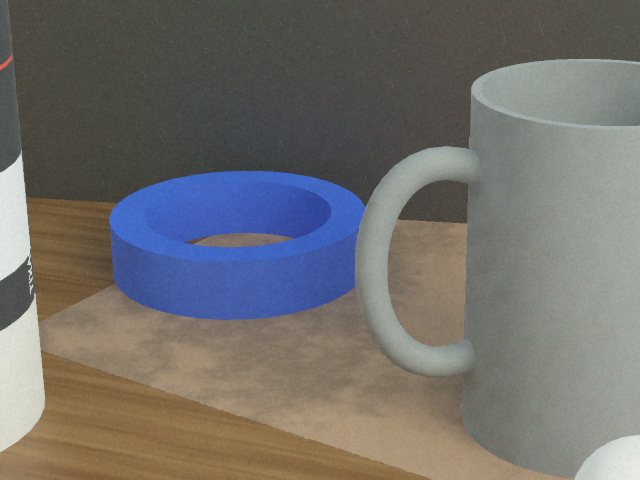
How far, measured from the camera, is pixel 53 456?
1.443 feet

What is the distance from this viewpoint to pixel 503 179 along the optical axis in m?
0.404

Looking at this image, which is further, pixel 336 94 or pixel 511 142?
pixel 336 94

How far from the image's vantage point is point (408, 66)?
1.974 feet

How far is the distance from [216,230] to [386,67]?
102 mm

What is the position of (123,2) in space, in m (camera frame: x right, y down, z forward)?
(-0.086, -0.104, 0.616)

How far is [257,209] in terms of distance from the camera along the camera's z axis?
0.610 metres

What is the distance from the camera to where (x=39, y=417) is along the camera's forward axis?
462 mm

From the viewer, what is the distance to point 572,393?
1.356ft

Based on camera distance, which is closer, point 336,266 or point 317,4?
point 336,266

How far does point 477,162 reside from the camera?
16.28 inches

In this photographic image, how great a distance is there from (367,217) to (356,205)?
16.2 centimetres

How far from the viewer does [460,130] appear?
0.608m

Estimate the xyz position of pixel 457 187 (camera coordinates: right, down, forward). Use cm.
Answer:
(6.0, -2.3, 61.7)

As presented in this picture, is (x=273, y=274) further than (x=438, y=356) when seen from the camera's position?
Yes

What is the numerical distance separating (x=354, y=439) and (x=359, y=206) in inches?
5.91

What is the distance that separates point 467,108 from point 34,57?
19.6cm

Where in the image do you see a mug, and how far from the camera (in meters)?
(533, 262), 0.404 meters
